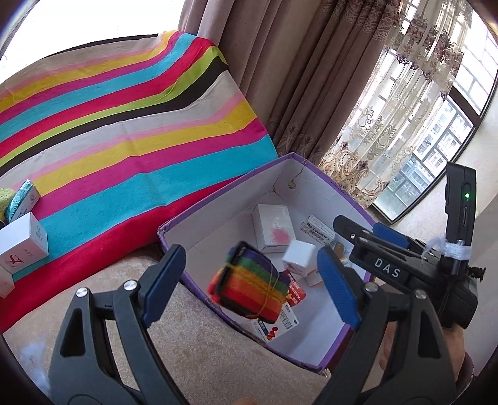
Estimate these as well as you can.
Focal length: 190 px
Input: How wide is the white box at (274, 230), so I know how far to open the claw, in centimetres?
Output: 7.0 cm
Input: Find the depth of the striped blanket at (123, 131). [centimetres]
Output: 27.5 cm
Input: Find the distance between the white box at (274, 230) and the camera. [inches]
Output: 13.1 in
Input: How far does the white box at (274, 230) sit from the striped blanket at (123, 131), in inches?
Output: 12.9 in
